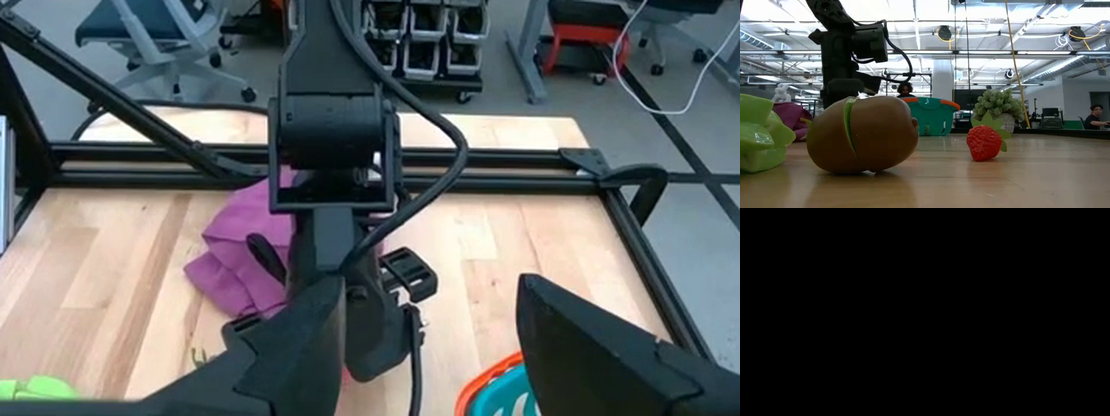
end effector lateral offset to the basket at 504,413: right by 92 mm
the basket at 504,413 above/below tool axis (wrist cam): down by 252 mm
lens-to-basket at 504,413 distance: 420 mm
